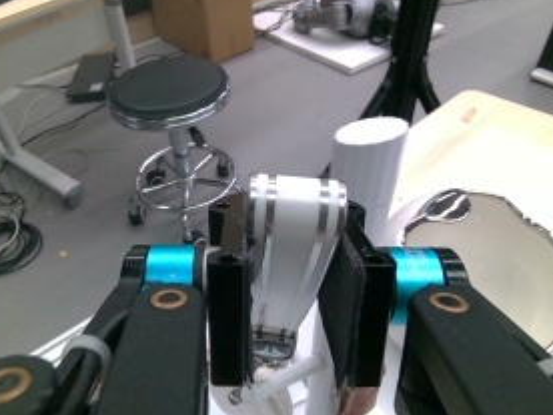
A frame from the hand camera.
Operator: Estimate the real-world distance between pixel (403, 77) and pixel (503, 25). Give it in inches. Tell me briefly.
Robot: Measured in 3D, the distance from pixel (403, 77) to pixel (503, 25) is 55.6 inches.
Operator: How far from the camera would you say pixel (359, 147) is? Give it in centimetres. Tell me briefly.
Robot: In this image, the depth of pixel (359, 147) is roughly 12.2 centimetres.
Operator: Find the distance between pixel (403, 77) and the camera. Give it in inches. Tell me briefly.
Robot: The camera is separated from pixel (403, 77) by 53.3 inches.
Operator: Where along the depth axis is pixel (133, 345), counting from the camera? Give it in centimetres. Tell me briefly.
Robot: From where the picture was taken, pixel (133, 345) is about 5.9 centimetres away.
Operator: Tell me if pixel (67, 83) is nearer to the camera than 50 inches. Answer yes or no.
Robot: no
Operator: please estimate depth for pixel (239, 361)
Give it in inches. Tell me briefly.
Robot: The distance from the camera to pixel (239, 361) is 3.2 inches.
